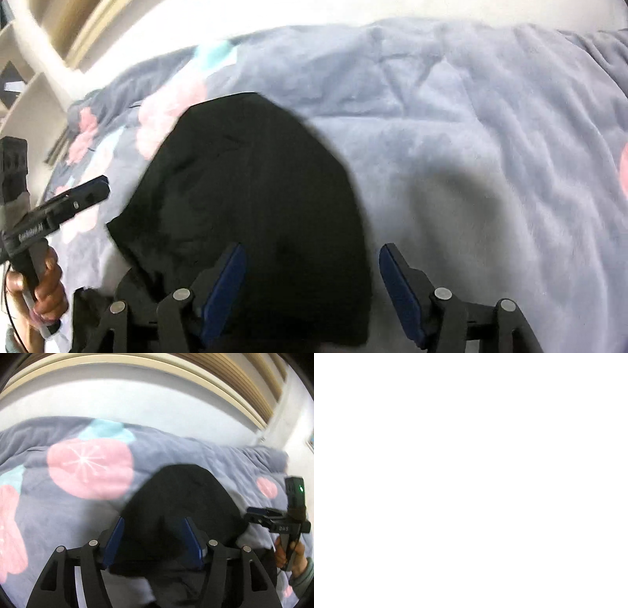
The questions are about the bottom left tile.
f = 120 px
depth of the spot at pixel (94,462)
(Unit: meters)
0.266 m.
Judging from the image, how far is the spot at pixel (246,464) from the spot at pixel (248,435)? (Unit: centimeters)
28.0 cm.
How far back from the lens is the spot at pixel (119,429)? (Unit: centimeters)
35.8 cm.
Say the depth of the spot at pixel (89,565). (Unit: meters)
0.050 m.
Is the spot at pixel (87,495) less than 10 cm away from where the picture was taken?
No.
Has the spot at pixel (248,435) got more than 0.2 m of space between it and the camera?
Yes.
